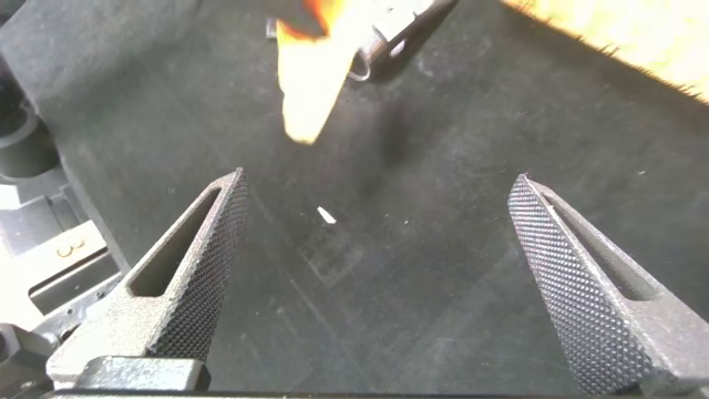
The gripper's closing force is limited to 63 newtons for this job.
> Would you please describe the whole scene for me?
Two textured grey gripper fingers are spread apart above a dark, scuffed surface with a small pale scrap on it. Near the top there is a blurry orange and pale yellow object beside a metallic-looking item, and a bright yellowish piece with a frayed edge is in the upper right corner. Some grey and black mechanical equipment is visible along the left side.
> How far does the point at 61,190 lie from the point of view of this shot in millimetres? Roughly is fine. Just the number.
505
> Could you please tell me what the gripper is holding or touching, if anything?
Nothing; the gripper is open and empty.
> Which of the point at 424,309 or the spot at 400,27 is the shorter distance from the camera?
point at 424,309
> Depth reading at the point at 365,317 in millimetres? Roughly is fine. Just the number.
302
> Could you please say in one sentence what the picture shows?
The picture shows an open robot gripper over a dark work surface, with a blurry orange and pale object and a yellowish frayed-edged item near the top.
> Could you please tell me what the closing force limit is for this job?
The closing force limit is 63 newtons.
> Let me know the depth of the point at 342,93. Measure in millimetres. Roughly is fine. Just the number.
374
